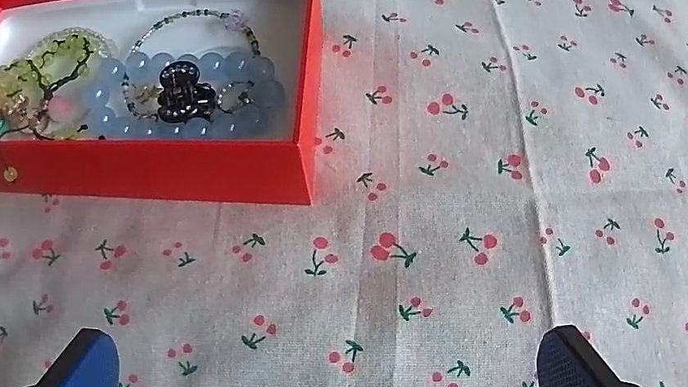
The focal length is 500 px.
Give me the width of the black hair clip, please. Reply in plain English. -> In reality, the black hair clip is 0.02 m wide.
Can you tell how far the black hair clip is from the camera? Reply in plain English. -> The estimated depth of the black hair clip from the camera is 0.18 m.
